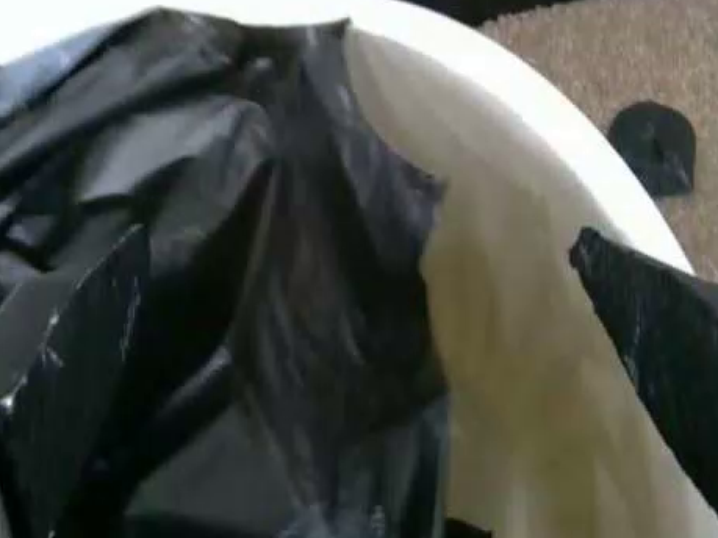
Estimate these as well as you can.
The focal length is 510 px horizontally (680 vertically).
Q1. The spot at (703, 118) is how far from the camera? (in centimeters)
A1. ~41.6 centimeters

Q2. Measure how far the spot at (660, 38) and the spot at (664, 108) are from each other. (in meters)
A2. ~0.051 meters

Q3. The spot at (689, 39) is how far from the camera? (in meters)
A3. ~0.432 meters

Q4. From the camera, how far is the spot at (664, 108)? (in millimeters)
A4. ~421 millimeters

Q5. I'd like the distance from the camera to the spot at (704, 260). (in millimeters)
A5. ~390 millimeters

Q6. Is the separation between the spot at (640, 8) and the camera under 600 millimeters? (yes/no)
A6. yes

